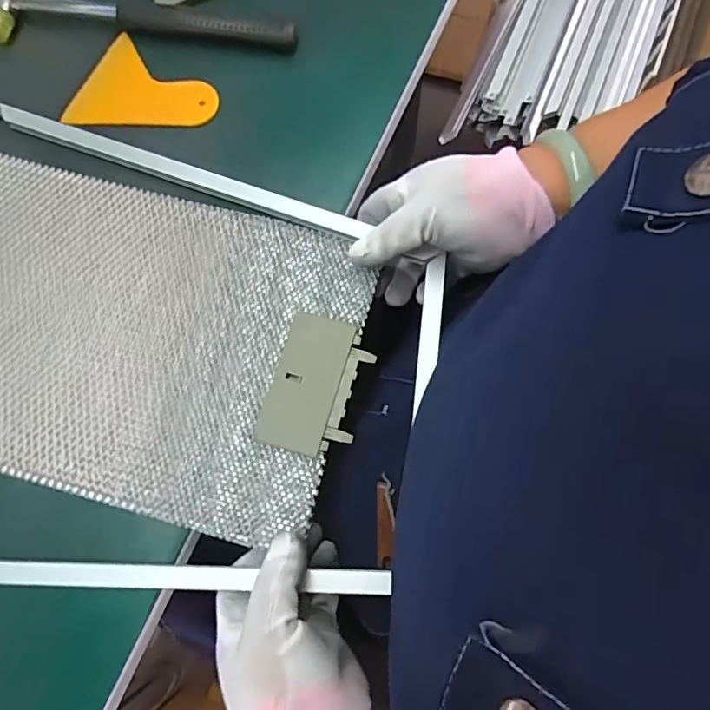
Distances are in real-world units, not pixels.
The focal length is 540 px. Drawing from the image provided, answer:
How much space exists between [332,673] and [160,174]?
1.071ft

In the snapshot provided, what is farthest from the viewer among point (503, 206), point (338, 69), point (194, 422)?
point (338, 69)

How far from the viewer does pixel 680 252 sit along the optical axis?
0.545 feet

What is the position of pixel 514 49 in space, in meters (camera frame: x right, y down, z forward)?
(0.164, -0.315, 0.555)

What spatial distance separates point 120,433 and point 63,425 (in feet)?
0.12

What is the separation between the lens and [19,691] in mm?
403

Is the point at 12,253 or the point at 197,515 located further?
the point at 12,253

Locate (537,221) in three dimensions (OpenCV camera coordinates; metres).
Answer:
(0.104, -0.076, 0.308)

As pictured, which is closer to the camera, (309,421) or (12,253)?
(309,421)

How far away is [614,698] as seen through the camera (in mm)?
131

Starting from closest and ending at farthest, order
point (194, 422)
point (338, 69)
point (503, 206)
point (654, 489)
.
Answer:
point (654, 489), point (503, 206), point (194, 422), point (338, 69)

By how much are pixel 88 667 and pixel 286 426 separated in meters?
0.29

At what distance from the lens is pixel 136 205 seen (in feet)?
1.21

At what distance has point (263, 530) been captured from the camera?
315 millimetres

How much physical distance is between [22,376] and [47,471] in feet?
0.22

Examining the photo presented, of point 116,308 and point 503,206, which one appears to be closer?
point 503,206

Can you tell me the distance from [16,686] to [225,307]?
0.33 m

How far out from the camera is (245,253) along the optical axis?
14.26 inches

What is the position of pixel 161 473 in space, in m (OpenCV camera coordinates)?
(-0.117, 0.072, 0.327)

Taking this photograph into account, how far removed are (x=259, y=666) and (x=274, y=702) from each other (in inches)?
0.66

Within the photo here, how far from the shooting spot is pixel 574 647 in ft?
0.47

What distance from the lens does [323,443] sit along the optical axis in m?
0.33

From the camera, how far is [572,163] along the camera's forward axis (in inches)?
12.01
